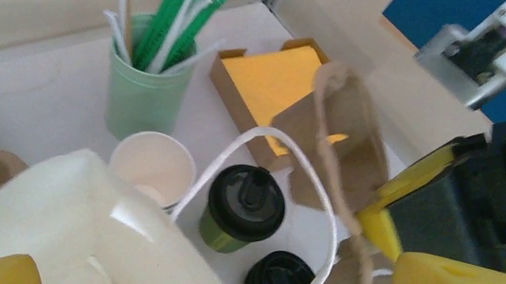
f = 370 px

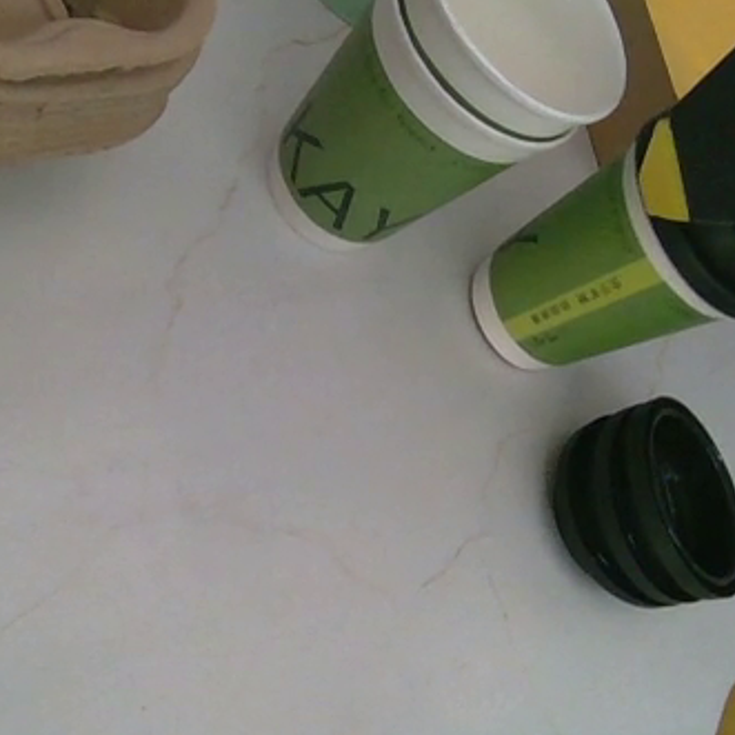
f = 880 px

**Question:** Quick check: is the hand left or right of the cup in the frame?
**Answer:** left

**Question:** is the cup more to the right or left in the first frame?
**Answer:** left

